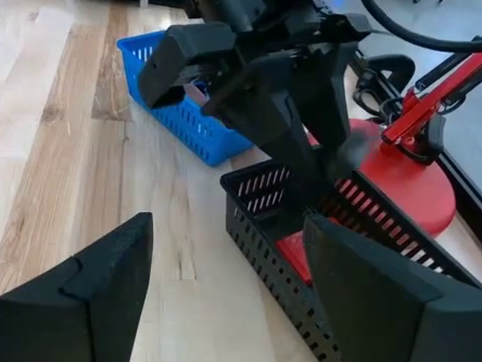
With respect to the fingers, the black tray seen at x=266, y=206 is located on the right.
In the gripper's forward direction, the gap from the tips to the black tray seen at x=266, y=206 measures 6.3 inches.
